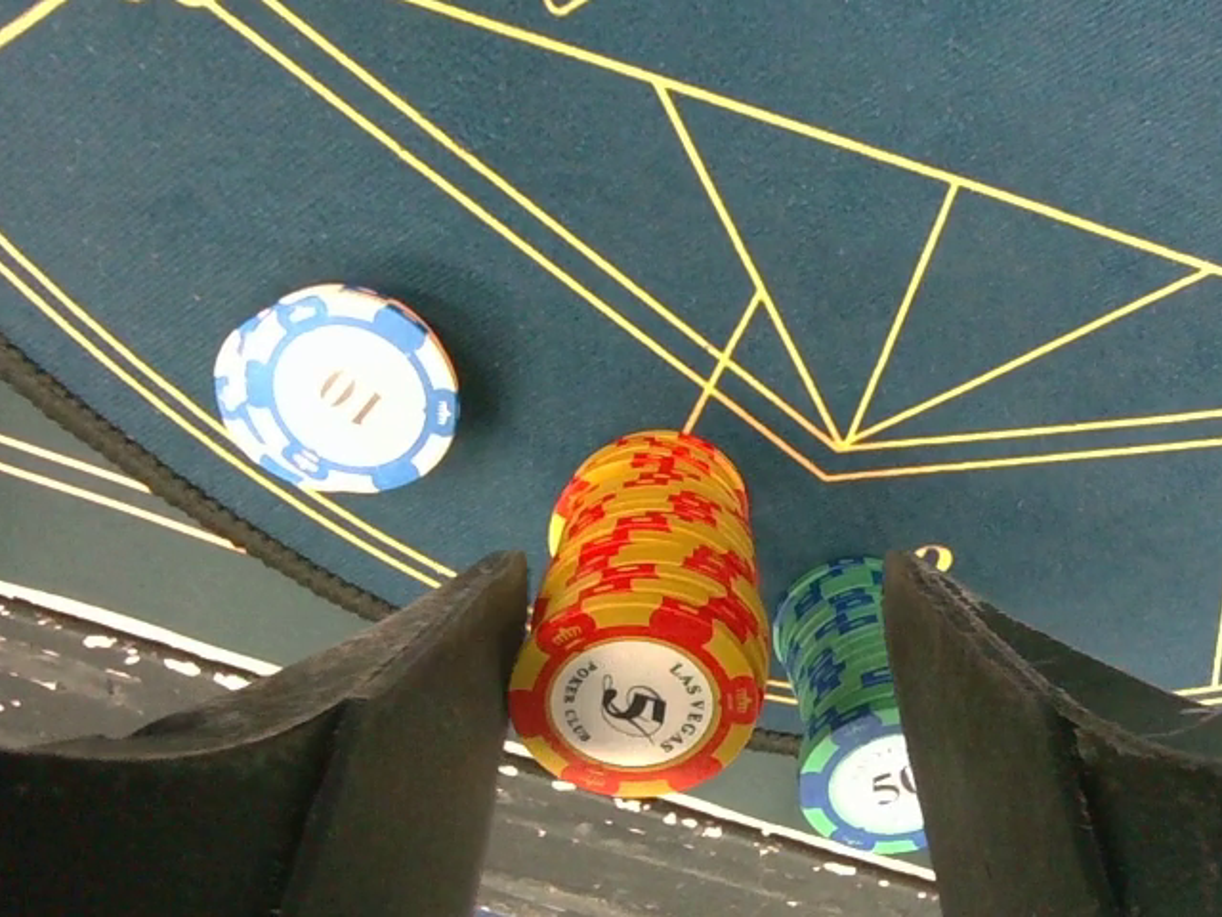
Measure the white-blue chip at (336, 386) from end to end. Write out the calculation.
Physical span ≈ 4.1 cm
Edge pixels: (336, 285), (336, 491)
Span in pixels = 491 − 285 = 206 px
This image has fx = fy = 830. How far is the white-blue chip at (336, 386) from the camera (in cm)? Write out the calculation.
Depth = focal length × physical span ÷ span in pixels = 830 × 4.1 ÷ 206 = 16.5 cm
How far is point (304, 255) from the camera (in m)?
0.165
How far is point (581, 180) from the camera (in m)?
0.160
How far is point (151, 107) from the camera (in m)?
0.152
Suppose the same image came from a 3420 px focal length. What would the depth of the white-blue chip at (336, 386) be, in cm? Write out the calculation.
Depth = focal length × physical span ÷ span in pixels = 3420 × 4.1 ÷ 206 = 68.1 cm
